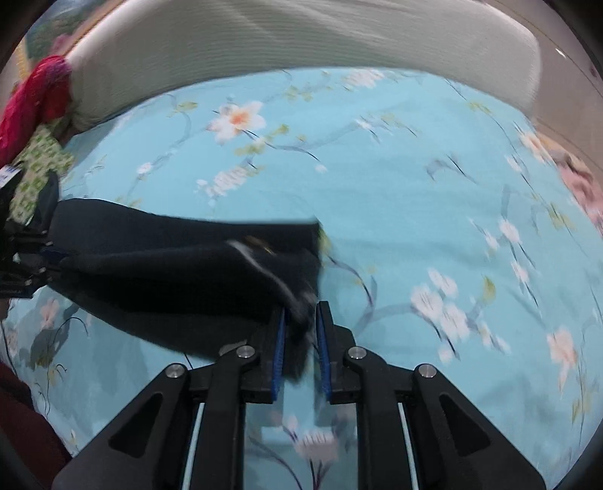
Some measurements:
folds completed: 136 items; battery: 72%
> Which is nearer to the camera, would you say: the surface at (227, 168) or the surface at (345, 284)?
The surface at (345, 284)
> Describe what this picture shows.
A gripper's two jaws are at a piece of dark cloth lying on a light blue surface with a floral pattern, with a pale cushioned edge behind it.
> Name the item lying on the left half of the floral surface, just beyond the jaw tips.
It is a piece of dark, folded cloth.
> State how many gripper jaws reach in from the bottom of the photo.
Two jaws
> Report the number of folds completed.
136 items
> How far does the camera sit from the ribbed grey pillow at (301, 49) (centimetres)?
30.5 cm
